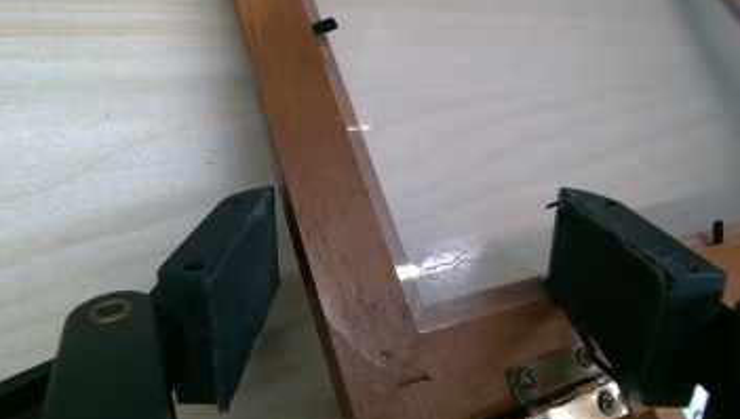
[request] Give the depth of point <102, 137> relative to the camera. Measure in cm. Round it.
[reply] The camera is 12 cm from point <102, 137>.
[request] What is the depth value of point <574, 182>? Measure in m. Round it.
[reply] Roughly 0.18 m from the viewpoint.
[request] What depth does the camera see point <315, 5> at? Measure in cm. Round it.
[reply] Roughly 15 cm from the viewpoint.
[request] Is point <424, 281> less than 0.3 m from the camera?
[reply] yep
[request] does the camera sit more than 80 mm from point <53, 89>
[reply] yep
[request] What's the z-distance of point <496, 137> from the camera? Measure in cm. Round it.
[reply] Looks like 17 cm.
